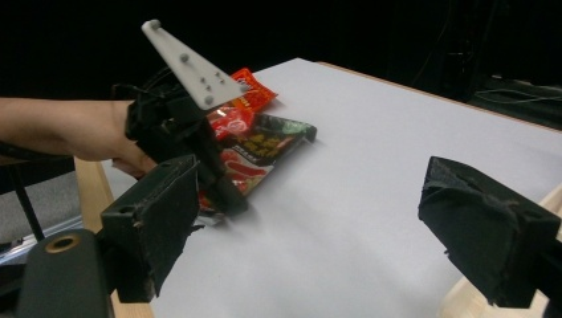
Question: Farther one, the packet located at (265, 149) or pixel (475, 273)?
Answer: The packet located at (265, 149) is further away.

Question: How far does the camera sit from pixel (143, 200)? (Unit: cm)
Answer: About 6.7 centimeters.

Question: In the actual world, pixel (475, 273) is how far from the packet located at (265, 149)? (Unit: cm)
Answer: Looks like 31.4 centimeters.

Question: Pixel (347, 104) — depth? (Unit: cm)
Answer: Maybe 49.8 centimeters.

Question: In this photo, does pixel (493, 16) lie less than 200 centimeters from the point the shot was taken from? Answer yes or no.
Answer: yes

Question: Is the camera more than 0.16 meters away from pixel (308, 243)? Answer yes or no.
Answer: yes

